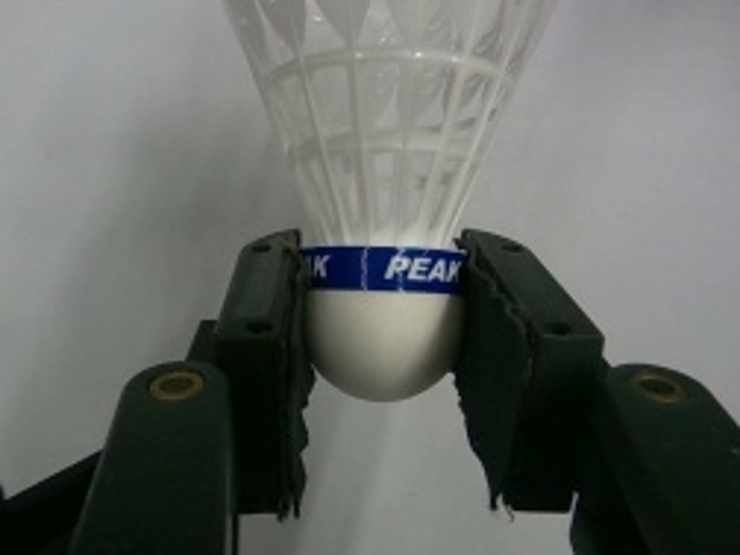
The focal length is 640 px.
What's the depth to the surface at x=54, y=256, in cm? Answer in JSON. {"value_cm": 15.9}
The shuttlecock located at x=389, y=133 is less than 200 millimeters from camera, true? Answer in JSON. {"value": true}
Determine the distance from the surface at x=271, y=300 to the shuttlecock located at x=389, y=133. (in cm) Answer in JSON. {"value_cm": 2.7}
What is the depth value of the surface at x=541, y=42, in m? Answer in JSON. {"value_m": 0.190}
